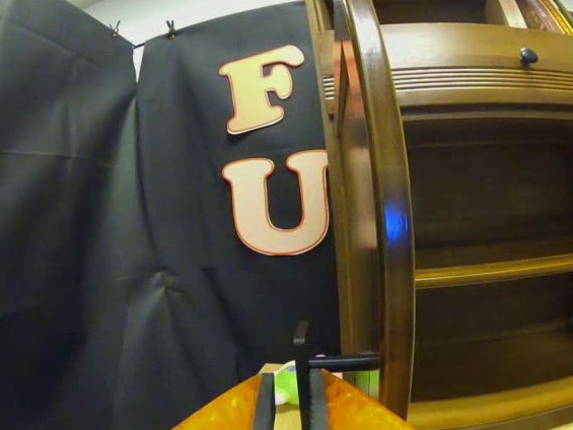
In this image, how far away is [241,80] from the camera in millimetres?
934

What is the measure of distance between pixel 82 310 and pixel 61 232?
0.219 metres

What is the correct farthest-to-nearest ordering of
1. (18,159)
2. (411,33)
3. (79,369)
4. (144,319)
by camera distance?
(144,319) > (79,369) > (18,159) > (411,33)

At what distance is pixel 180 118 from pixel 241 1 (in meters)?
0.588

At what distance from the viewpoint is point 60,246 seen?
61.4cm

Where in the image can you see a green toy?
(282,384)

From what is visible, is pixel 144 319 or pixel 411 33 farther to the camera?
pixel 144 319

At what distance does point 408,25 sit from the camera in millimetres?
352

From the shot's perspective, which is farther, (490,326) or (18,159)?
(490,326)

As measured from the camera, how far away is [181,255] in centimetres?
94.3

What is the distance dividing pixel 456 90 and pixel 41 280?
0.845m

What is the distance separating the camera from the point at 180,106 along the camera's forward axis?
3.216 ft

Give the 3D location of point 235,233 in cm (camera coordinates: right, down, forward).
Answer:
(-15.2, 6.3, 96.1)

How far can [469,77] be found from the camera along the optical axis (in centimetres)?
32.5

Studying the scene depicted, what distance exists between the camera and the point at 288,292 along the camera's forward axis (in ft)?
3.067

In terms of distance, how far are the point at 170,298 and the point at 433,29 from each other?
3.151 feet

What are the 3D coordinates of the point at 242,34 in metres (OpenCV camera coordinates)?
(-0.149, -0.701, 0.947)

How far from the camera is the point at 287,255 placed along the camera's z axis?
0.918 m
